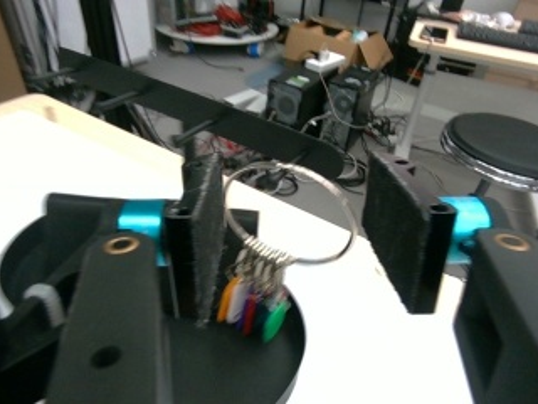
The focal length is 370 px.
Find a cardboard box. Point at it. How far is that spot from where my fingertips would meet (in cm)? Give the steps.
Where the fingertips would meet: pixel (294, 229), depth ~ 11.2 cm
Cardboard box: pixel (316, 34), depth ~ 233.7 cm
Forward = object depth - fingertip depth = 233.7 - 11.2 = 222.5 cm
Right of the fingertips ~ 32.7 cm
Down from the fingertips ~ -108.8 cm
Straight-line distance = sqrt(forward**2 + right**2 + down**2) = sqrt(222.5**2 + 32.7**2 + (-108.8)**2) = 249.8 cm
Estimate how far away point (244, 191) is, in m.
0.502
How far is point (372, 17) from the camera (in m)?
2.999
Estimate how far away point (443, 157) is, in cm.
179.7
